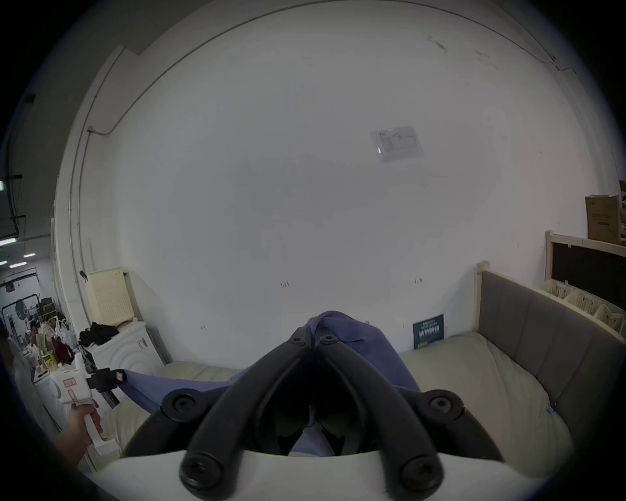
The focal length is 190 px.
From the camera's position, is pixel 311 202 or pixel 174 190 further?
pixel 174 190

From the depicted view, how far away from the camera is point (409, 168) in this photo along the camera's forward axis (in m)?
0.702

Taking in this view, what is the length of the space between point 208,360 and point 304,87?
178.0cm

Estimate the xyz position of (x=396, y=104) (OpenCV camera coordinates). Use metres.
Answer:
(0.410, -0.715, 0.660)

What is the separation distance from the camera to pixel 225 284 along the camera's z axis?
0.902 m

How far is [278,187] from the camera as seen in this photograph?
0.799 metres

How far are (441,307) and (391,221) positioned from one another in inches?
19.82

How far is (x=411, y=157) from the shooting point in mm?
692

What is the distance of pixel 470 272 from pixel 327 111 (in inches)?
41.50

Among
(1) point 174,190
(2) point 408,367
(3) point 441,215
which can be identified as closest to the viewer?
(2) point 408,367

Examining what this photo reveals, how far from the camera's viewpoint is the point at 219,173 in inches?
32.87

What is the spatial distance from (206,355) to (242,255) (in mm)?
812

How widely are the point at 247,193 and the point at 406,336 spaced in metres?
1.053

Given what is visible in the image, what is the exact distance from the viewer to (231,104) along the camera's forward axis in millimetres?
777

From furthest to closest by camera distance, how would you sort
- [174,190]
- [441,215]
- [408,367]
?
[174,190]
[441,215]
[408,367]

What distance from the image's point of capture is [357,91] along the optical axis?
68.2cm

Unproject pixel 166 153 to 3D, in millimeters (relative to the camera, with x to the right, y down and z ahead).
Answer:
(-994, -658, 881)

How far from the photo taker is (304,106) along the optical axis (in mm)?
732

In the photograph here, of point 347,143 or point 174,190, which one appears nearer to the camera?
point 347,143

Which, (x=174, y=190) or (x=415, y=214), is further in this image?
(x=174, y=190)

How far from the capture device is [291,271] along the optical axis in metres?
0.835

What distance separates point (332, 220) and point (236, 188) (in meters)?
0.498

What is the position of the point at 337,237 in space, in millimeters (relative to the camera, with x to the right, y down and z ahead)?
(105, -56, 787)
